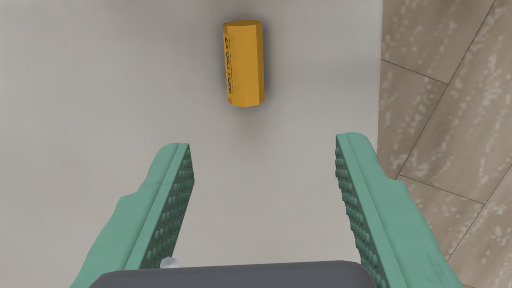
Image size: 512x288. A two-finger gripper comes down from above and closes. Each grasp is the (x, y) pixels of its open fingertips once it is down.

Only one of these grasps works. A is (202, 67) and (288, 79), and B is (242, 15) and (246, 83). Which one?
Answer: A

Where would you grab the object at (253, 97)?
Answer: [[211, 61], [278, 60]]

